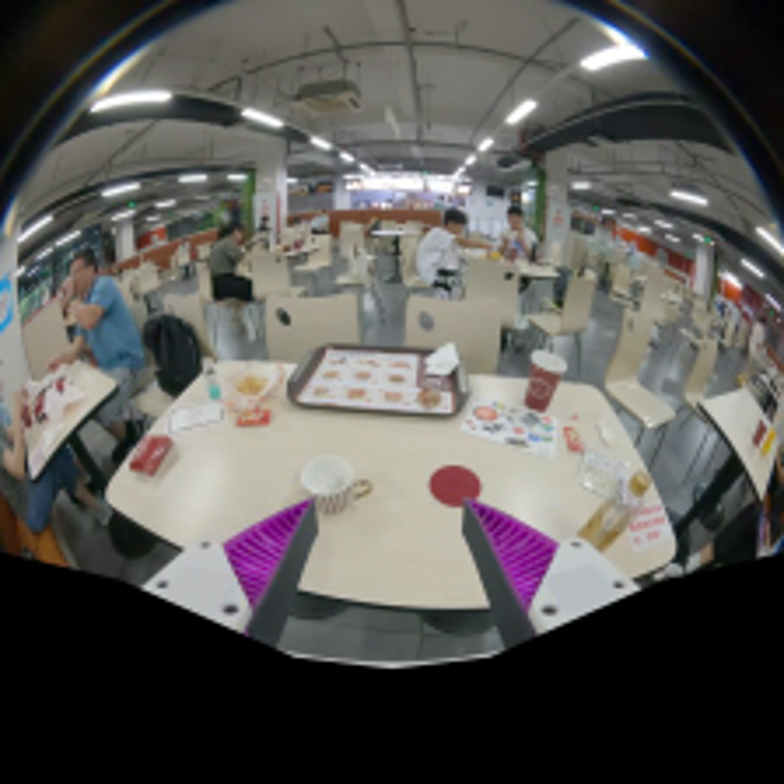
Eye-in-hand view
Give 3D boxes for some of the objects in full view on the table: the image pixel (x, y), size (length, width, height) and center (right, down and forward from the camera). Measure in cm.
1. white striped mug: [330, 481], [9.5, 8.3, 6.0], [-9.2, 14.9, 45.4] cm

